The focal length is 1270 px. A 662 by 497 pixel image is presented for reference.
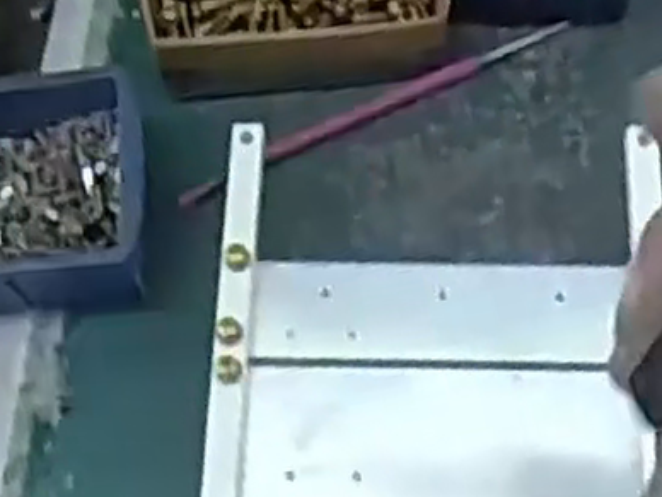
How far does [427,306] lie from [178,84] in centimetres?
17.6

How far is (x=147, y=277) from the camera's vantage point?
0.57 m

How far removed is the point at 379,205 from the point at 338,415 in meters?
0.13

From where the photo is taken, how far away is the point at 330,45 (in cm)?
58.5

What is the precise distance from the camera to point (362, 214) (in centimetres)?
58.4

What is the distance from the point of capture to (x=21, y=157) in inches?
23.34

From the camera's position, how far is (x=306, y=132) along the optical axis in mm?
586

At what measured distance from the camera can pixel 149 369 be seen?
0.55 meters

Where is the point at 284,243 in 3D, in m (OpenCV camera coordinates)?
(-0.021, -0.002, 0.573)

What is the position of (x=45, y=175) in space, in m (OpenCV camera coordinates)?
(-0.127, -0.033, 0.579)

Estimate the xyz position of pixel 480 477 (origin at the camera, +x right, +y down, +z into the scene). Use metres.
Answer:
(0.055, 0.084, 0.467)

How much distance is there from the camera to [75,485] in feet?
1.76

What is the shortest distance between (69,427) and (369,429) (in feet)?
0.47

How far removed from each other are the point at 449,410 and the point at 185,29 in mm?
225

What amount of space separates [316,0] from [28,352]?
207 millimetres

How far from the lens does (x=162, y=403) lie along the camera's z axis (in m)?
0.54

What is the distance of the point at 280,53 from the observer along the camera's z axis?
58.7 centimetres

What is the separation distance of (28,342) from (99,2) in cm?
18.3
